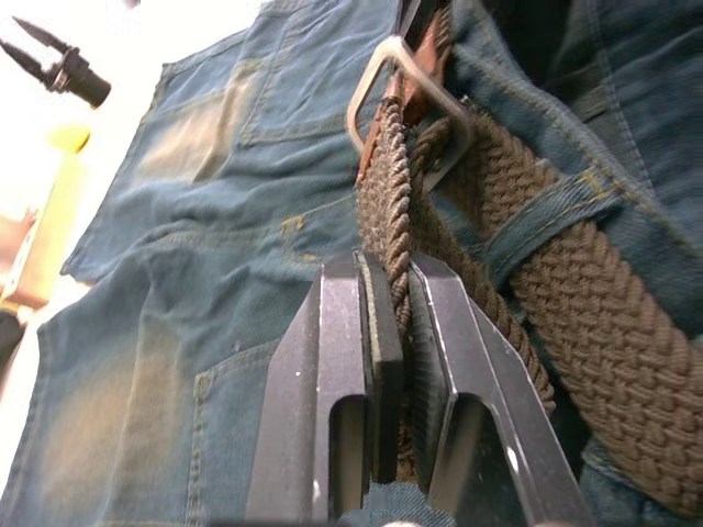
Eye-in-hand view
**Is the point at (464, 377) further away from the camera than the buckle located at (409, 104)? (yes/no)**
No.

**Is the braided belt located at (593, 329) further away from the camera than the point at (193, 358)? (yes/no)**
No.

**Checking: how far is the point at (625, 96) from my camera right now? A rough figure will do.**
17 cm or so.

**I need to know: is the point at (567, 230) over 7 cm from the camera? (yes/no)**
Yes.

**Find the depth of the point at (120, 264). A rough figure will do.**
Estimated at 35 cm.

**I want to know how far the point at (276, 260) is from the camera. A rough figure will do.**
27 cm from the camera.

